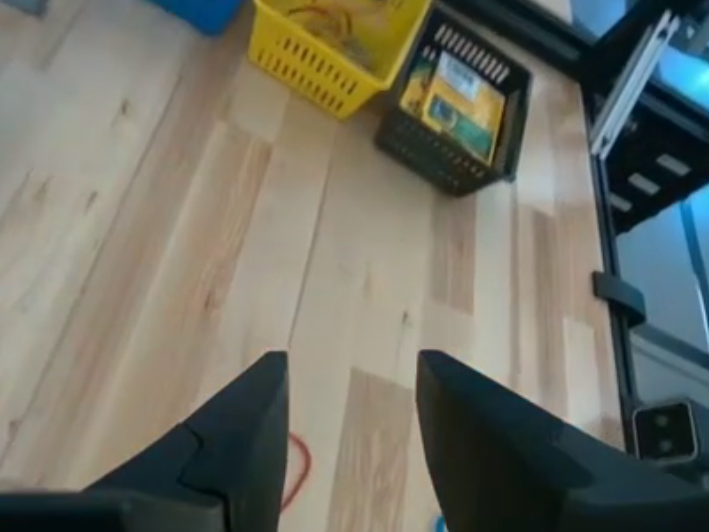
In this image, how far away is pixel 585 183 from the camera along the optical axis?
601 millimetres

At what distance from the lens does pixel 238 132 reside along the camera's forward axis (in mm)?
411

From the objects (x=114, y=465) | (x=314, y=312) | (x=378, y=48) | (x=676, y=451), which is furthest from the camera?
(x=378, y=48)

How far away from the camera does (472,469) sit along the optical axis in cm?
8.2

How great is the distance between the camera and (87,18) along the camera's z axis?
39.2 cm

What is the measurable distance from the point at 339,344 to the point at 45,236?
0.186m

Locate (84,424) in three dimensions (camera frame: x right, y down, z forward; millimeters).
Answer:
(-135, 79, 274)

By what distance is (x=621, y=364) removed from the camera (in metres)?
0.492

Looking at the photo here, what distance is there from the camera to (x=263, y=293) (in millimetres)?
359

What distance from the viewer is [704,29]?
206.5cm

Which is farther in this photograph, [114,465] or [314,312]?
[314,312]

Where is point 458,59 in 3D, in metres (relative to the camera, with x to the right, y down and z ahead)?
(0.092, -0.185, 0.526)

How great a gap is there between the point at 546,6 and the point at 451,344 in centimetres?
51.3

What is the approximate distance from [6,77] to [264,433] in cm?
36.4

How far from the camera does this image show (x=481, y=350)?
0.425m

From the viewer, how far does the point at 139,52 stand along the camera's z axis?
40.1cm

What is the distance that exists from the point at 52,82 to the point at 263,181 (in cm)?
15.0

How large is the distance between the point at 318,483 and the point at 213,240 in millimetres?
160

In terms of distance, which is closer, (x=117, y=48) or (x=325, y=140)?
(x=117, y=48)

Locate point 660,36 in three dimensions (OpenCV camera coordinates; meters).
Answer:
(0.316, -0.239, 0.623)

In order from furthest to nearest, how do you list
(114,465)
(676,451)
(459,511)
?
(676,451)
(114,465)
(459,511)

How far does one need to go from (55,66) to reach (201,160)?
11.1 centimetres

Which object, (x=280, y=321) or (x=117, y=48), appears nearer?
(x=280, y=321)
